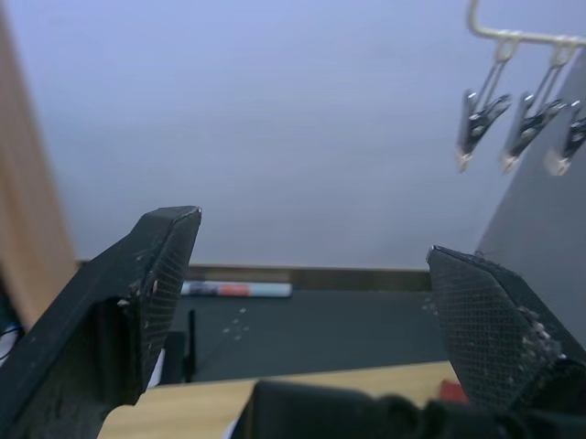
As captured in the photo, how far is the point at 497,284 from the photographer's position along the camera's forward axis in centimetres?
7.3

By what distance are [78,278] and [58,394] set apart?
2.2 centimetres

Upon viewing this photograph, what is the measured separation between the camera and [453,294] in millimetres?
89

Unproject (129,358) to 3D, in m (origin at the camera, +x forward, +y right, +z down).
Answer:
(0.067, -0.031, 0.026)

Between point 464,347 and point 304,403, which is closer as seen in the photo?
point 304,403

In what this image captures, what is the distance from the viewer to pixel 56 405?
65 millimetres

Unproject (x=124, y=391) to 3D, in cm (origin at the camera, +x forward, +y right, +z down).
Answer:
(6.9, -3.3, 3.4)

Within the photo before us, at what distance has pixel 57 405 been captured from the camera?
2.57 inches

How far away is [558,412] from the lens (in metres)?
0.06

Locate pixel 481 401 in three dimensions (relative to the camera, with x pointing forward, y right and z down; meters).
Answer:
(0.075, 0.040, 0.039)

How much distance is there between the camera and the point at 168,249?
0.07m

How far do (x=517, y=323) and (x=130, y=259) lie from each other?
0.07 m

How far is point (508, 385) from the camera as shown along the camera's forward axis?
6.8cm

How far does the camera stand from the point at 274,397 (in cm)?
5.1

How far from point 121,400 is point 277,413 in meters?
0.04

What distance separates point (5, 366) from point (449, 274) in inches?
3.82

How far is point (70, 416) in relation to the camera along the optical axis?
0.07 m

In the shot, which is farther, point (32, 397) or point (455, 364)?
point (455, 364)
